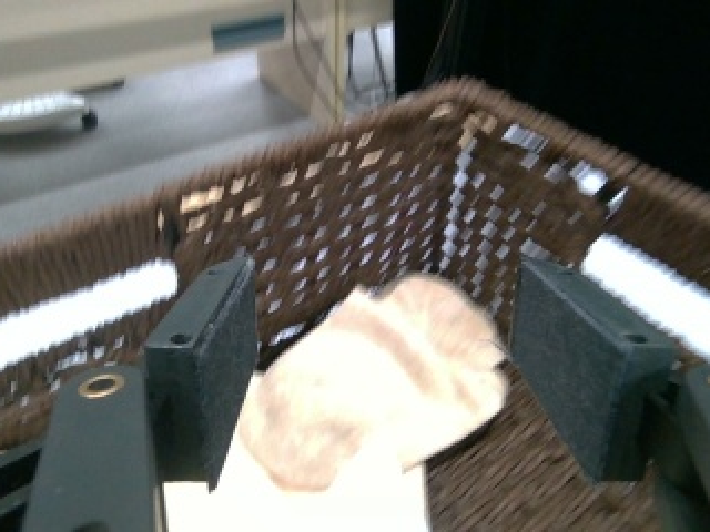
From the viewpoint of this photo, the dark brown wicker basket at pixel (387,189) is 23.2 cm away.
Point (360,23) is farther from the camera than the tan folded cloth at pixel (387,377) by 124.9 cm.
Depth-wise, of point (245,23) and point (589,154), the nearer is point (589,154).
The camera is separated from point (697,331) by 17.6 cm.
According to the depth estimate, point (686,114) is 104.4 cm from the camera.
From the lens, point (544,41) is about 123.6 cm away.
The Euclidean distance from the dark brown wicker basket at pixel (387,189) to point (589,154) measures 8.7 cm.
